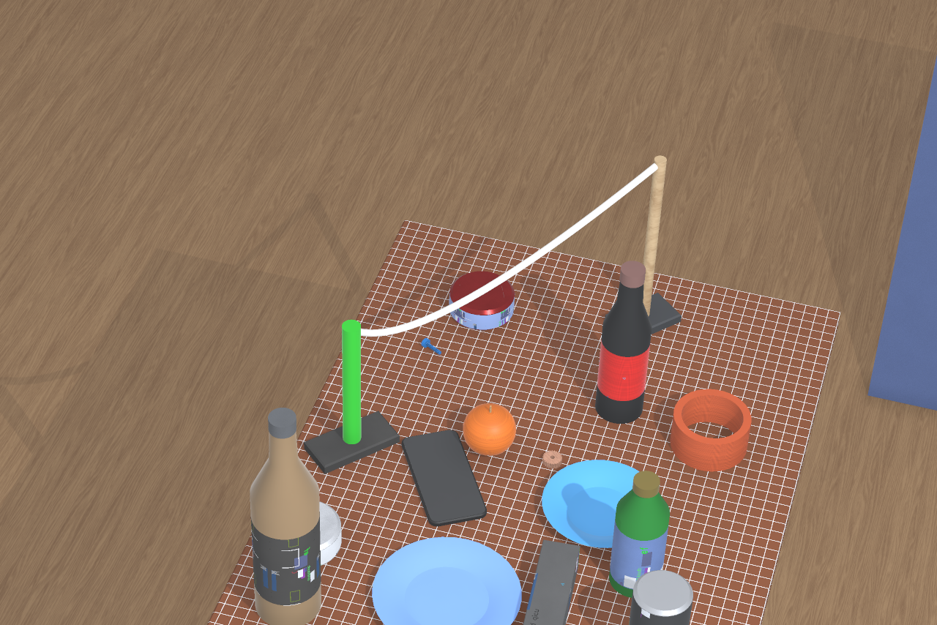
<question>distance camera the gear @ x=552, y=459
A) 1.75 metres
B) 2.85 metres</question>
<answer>B)</answer>
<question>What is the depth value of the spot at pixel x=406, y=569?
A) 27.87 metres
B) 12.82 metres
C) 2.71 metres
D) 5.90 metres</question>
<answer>C)</answer>
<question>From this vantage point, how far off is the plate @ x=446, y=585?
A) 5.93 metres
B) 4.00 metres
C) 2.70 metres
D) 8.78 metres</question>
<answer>C)</answer>
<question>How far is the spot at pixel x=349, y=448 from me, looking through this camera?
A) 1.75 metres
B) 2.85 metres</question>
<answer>B)</answer>
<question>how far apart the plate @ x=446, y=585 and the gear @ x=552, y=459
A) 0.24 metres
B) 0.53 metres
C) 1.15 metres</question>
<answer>A)</answer>
